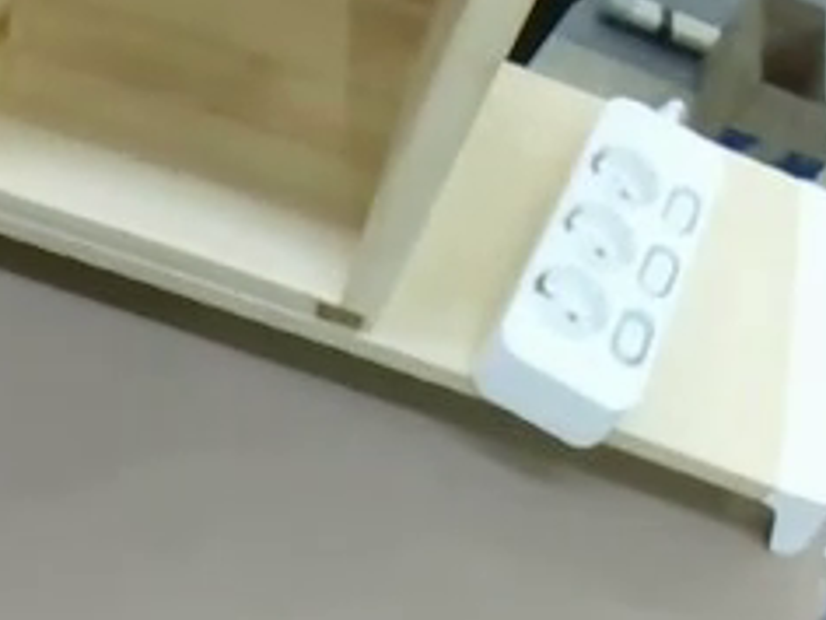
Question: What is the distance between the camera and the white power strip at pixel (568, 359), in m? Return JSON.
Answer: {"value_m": 0.531}

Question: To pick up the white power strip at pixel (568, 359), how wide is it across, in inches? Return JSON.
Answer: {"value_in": 2.8}

